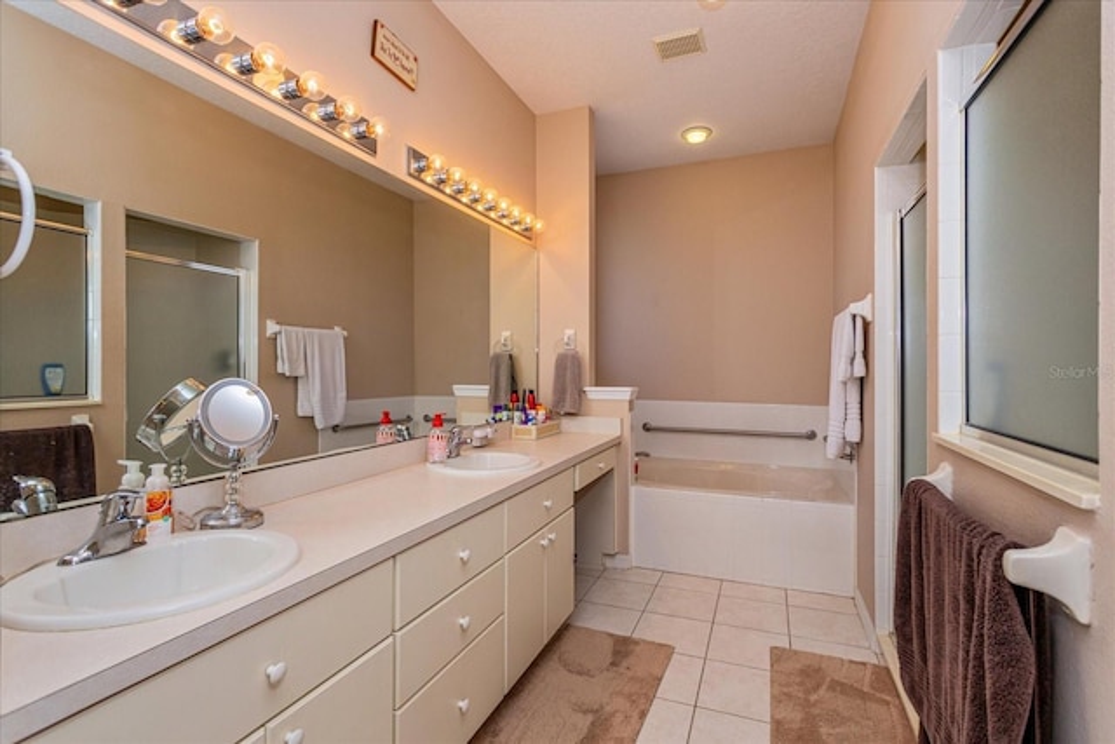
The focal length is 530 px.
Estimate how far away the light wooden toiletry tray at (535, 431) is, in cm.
275.0
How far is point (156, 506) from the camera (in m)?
1.091
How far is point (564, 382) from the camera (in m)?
2.982
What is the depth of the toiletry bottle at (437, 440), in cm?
207.2
